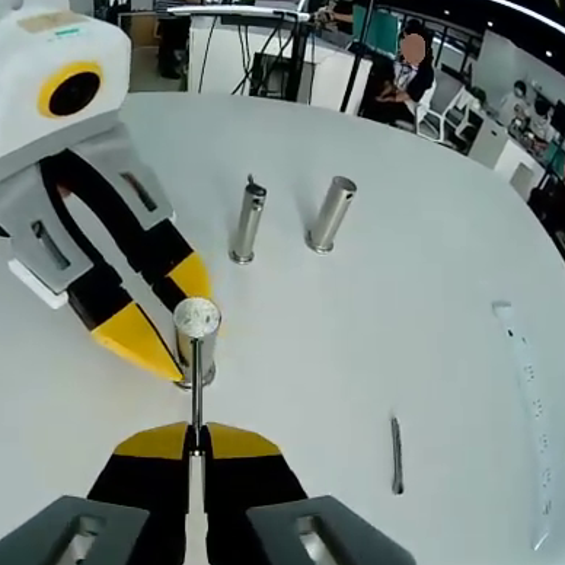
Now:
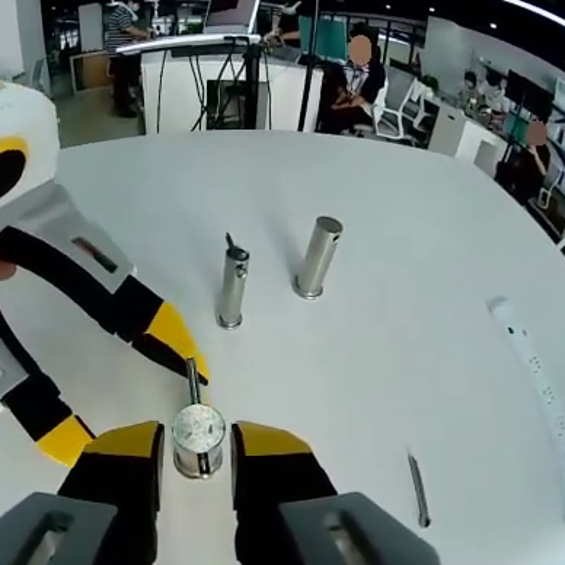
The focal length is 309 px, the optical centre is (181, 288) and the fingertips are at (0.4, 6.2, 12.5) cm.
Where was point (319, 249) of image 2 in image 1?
[333, 206]
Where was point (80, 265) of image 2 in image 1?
[123, 199]
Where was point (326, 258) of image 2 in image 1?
[339, 215]
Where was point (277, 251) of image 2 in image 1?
[296, 206]
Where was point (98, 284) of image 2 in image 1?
[135, 219]
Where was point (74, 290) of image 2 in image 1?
[112, 222]
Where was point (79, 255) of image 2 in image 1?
[124, 189]
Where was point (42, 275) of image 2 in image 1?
[87, 202]
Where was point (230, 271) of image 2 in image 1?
[247, 206]
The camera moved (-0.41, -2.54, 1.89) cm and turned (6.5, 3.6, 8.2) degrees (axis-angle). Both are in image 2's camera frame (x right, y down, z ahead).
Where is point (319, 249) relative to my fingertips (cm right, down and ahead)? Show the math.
In image 1: (333, 206)
Lens distortion: too large to triangulate
Depth by eye ≈ 19.7 cm
Right of the camera ≈ 9.6 cm
Down from the camera ≈ -2.7 cm
Offset = (right, down, depth) - fingertips = (9.6, -2.7, 19.7) - (0.4, 6.2, 12.5) = (9.2, -8.9, 7.2) cm
Would the fingertips close on that exact spot? no
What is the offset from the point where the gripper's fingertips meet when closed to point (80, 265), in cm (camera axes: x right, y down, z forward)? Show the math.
In image 1: (123, 199)
Lens distortion: too large to triangulate
Depth by eye ≈ 14.0 cm
Right of the camera = (x - centre x) × depth / focal length = (80 - 181) × 14.0 / 309 = -4.6 cm
Down from the camera = (y - centre y) × depth / focal length = (265 - 288) × 14.0 / 309 = -1.0 cm
Offset = (right, down, depth) - fingertips = (-4.6, -1.0, 14.0) - (0.4, 6.2, 12.5) = (-5.0, -7.2, 1.5) cm
Would the fingertips close on that exact spot? no
